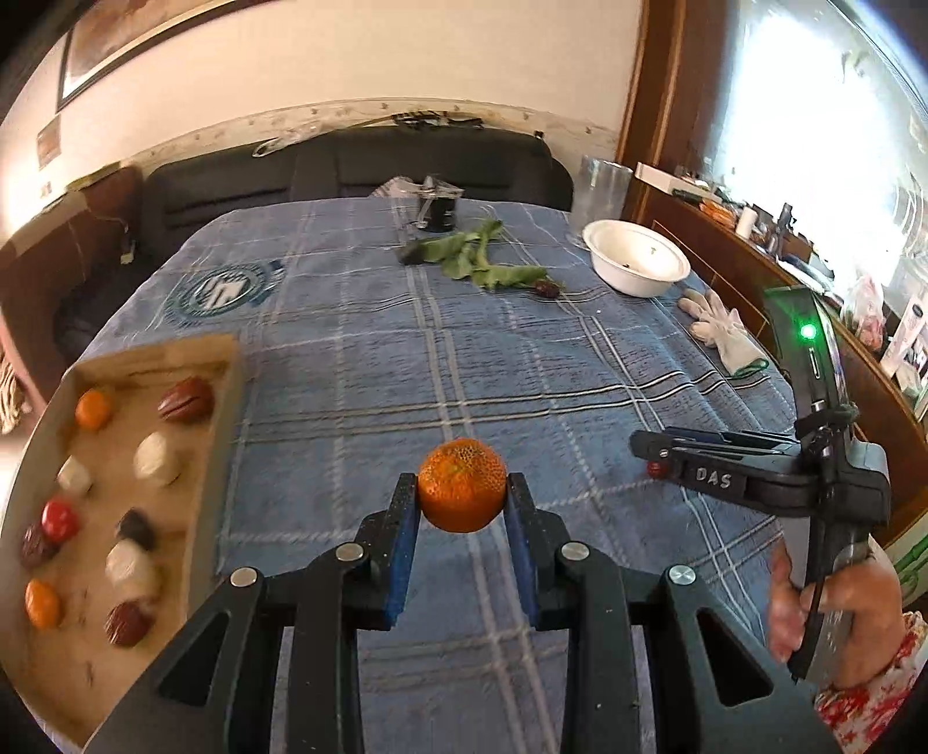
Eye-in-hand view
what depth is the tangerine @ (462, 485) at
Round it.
about 11 centimetres
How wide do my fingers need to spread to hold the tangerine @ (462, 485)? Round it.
about 3 centimetres
